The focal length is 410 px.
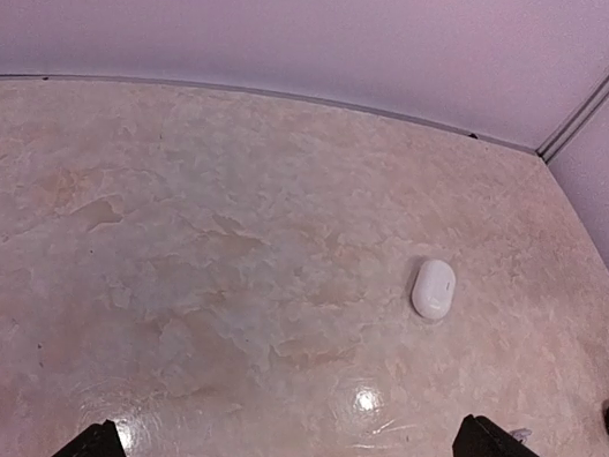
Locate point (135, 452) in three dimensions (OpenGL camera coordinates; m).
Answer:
(-0.104, -0.140, -0.212)

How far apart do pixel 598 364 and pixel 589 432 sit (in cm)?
11.1

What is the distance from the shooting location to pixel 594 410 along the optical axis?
37.9 centimetres

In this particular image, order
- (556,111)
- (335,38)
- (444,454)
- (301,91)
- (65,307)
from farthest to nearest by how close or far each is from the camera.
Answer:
1. (556,111)
2. (301,91)
3. (335,38)
4. (444,454)
5. (65,307)

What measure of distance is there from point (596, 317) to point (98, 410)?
2.064 feet

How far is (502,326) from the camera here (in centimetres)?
39.9

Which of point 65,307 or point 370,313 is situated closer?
point 65,307

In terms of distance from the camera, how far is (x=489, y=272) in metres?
0.442

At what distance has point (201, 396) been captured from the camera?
252 mm

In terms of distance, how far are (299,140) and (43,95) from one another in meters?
0.292

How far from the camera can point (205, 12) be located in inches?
16.07

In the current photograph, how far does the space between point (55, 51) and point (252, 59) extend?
0.242m

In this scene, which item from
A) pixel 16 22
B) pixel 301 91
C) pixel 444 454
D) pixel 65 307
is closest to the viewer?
pixel 65 307

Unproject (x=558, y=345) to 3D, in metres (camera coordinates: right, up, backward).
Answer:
(0.313, -0.138, -0.418)

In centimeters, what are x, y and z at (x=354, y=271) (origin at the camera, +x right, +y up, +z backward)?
(4.6, -3.9, -36.7)

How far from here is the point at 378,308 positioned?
13.85 inches

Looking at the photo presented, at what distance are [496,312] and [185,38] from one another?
0.469 meters

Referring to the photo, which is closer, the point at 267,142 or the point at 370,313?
the point at 370,313

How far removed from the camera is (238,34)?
0.443 meters

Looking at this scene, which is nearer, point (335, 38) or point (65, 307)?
point (65, 307)

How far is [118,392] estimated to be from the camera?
9.09 inches

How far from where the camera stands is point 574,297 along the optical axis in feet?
1.615

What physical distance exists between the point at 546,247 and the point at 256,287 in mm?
450
